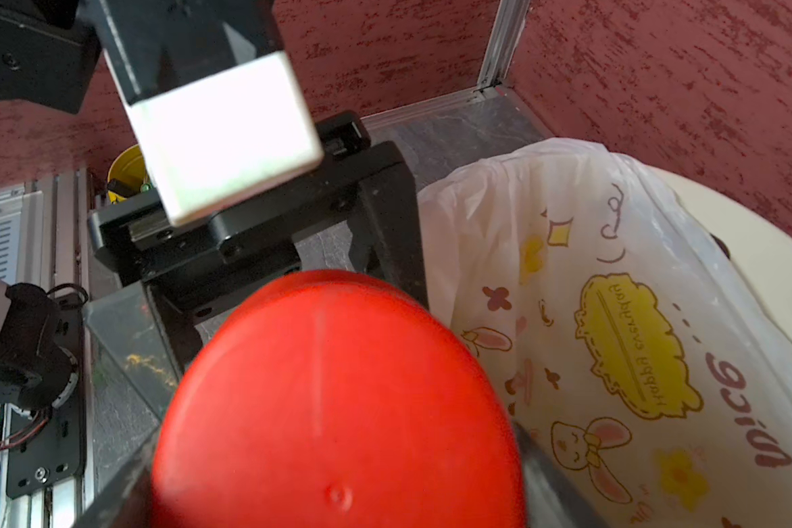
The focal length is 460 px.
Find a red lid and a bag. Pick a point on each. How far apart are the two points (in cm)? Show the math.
Red lid: at (338, 468), depth ≈ 7.3 cm
Bag: at (690, 420), depth ≈ 31.5 cm
Gap in the image plane ≈ 27.0 cm
Depth gap = 31.5 - 7.3 = 24.2 cm
Straight-line distance = sqrt(gap in the image plane^2 + depth gap^2) = sqrt(27.0^2 + 24.2^2) = 36.3 cm
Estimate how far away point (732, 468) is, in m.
0.298
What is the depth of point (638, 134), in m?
0.615
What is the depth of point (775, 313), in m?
0.273
